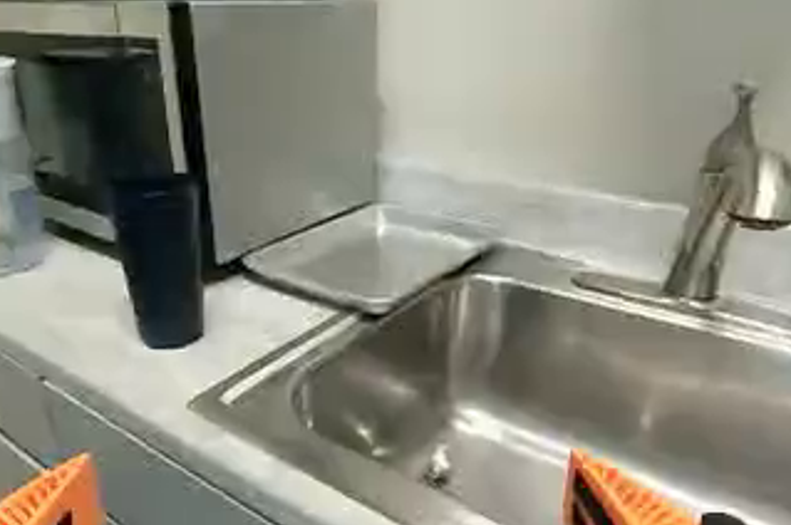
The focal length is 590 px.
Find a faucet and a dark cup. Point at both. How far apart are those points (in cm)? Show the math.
Faucet: at (747, 186), depth ≈ 46.4 cm
Dark cup: at (152, 209), depth ≈ 53.0 cm
Offset across the image ≈ 49.0 cm
Depth offset = 53.0 − 46.4 = 6.6 cm
Distance = √(offset across the image² + depth offset²) = √(49.0² + 6.6²) = 49.4 cm
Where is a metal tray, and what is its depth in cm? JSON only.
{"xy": [373, 258], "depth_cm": 82.4}
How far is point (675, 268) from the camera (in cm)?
67.5
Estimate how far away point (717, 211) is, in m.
0.600
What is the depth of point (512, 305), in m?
0.777
